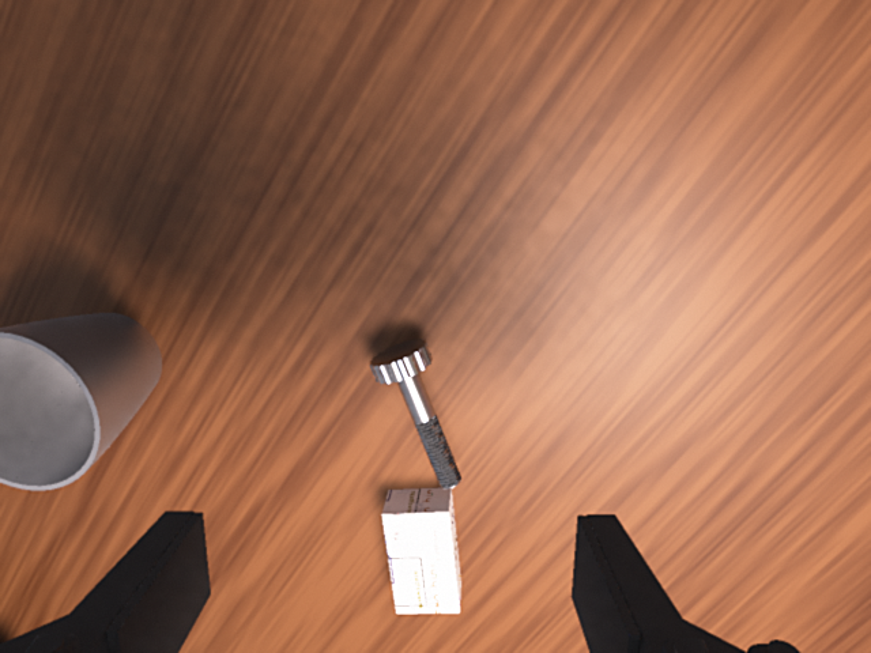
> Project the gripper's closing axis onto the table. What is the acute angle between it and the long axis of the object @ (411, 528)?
around 84 degrees
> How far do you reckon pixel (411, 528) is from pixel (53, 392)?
around 158 mm
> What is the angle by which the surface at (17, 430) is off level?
around 81 degrees
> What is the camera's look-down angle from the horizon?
around 72 degrees
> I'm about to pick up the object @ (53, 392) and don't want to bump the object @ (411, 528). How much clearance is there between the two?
around 106 mm
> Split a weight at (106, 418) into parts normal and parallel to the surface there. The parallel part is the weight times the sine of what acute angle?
around 85 degrees
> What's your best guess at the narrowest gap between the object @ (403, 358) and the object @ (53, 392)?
around 89 mm
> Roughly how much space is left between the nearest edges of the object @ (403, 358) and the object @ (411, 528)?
around 9 mm
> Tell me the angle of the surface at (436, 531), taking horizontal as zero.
around 0 degrees
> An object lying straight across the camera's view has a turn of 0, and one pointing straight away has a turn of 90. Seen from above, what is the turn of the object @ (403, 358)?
around 69 degrees
